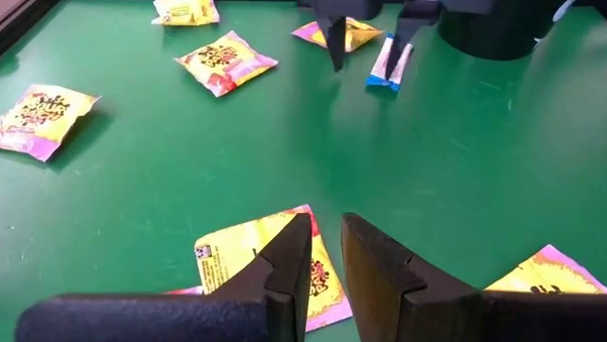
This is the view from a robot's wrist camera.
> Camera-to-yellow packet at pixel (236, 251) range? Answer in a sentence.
The depth of the yellow packet at pixel (236, 251) is 0.214 meters.
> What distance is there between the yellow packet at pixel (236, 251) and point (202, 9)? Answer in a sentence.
In the real scene, the yellow packet at pixel (236, 251) and point (202, 9) are separated by 0.326 meters, point to point.
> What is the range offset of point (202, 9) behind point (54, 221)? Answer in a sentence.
Point (202, 9) sits deeper in the scene than point (54, 221), by 0.165 meters.
